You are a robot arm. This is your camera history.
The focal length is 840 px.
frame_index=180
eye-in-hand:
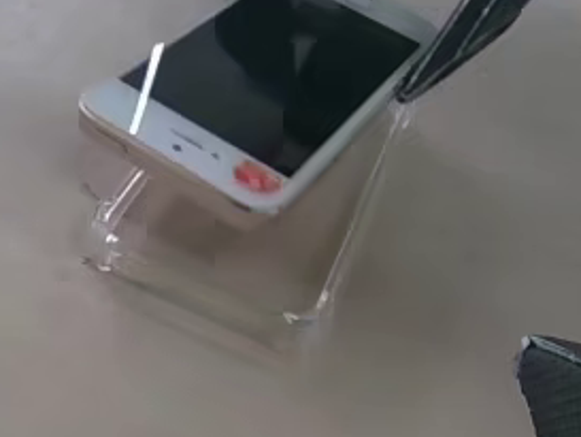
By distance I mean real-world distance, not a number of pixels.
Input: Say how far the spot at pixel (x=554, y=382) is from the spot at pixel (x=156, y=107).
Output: 12.9 centimeters
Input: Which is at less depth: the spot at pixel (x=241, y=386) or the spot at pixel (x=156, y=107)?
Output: the spot at pixel (x=241, y=386)
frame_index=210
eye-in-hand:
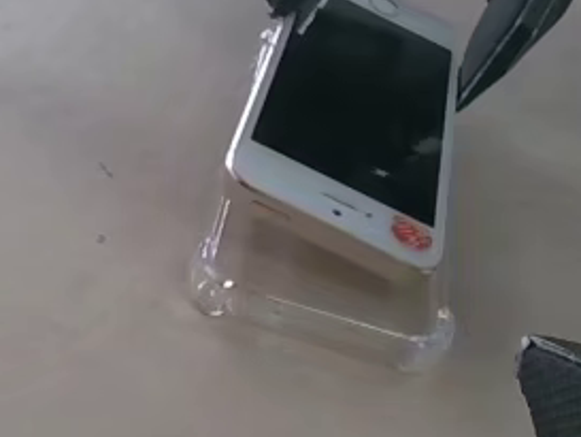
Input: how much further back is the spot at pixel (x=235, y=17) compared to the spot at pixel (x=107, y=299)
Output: 11.1 centimeters
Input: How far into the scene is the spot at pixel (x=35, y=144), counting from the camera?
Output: 21.0 centimeters
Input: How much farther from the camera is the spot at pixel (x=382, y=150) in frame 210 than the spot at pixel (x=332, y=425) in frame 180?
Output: 5.1 centimeters
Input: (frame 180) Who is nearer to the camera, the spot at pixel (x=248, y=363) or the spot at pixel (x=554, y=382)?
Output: the spot at pixel (x=554, y=382)
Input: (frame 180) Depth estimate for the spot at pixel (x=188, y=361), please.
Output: 17.5 centimeters
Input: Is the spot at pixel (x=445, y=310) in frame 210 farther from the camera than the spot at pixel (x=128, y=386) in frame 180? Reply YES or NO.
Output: YES
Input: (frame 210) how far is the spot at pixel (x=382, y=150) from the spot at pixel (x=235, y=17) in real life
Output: 9.0 centimeters
